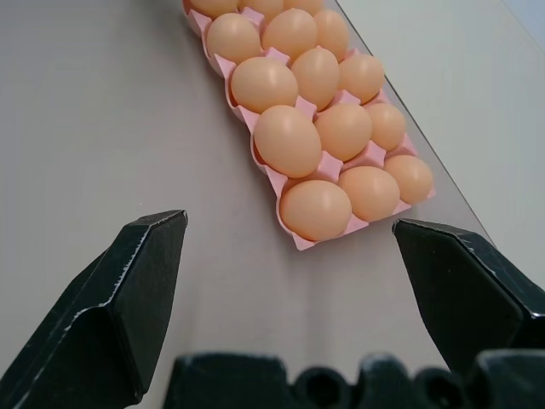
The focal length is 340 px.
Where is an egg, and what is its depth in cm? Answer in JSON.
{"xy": [315, 208], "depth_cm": 20.5}
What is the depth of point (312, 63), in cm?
24.7
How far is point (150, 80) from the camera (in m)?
0.249
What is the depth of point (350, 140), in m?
0.234
